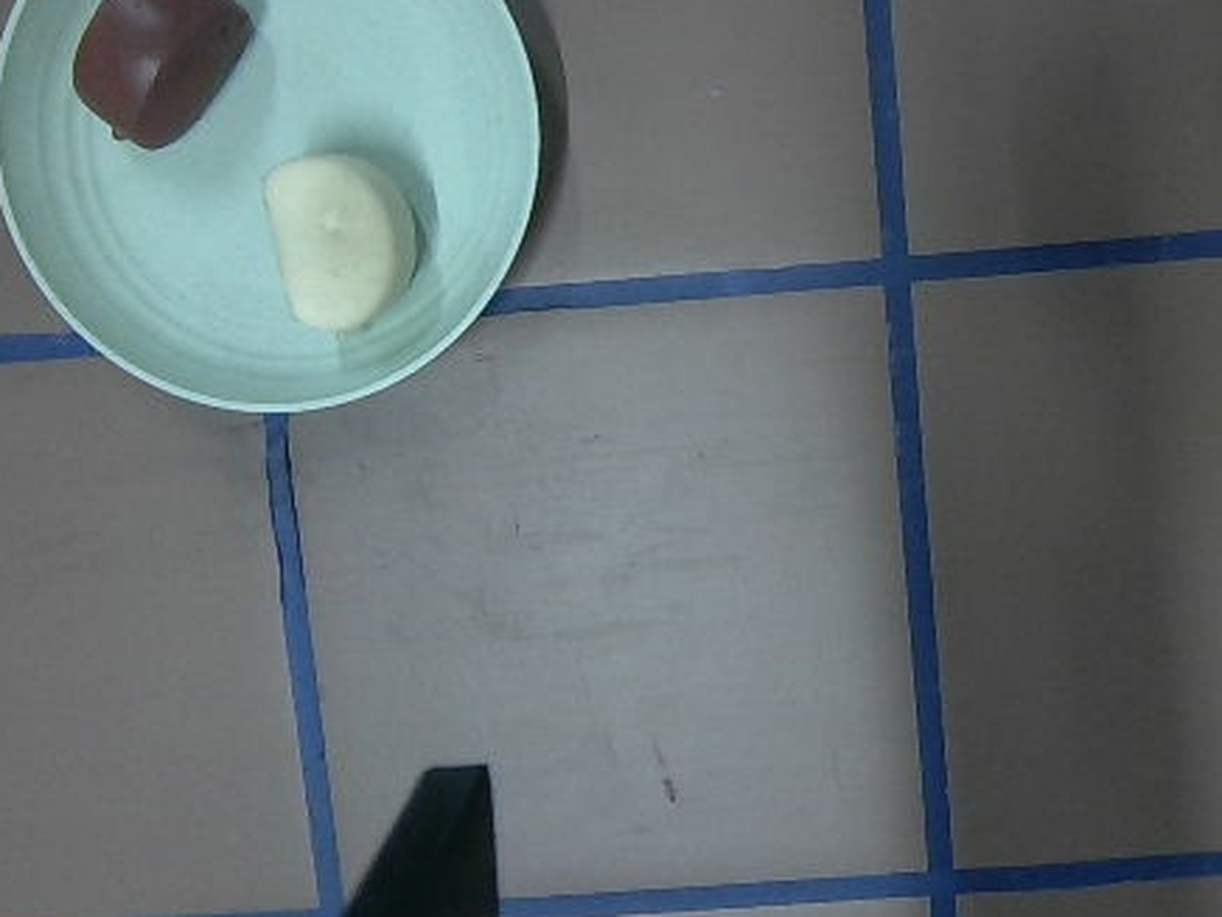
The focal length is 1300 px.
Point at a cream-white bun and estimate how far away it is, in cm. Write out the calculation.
Location: (343, 239)
Endpoints: (329, 154), (364, 324)
Span in the image = sqrt((364 - 329)^2 + (324 - 154)^2) = 174 px
Real span: about 6.0 cm
Depth = focal length * real span / span in the image = 1300 * 6.0 / 174 = 44.8 cm
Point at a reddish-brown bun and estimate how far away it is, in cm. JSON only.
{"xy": [158, 51], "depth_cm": 44.7}
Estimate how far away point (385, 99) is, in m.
0.484
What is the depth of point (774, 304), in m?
0.488
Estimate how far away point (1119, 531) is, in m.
0.490
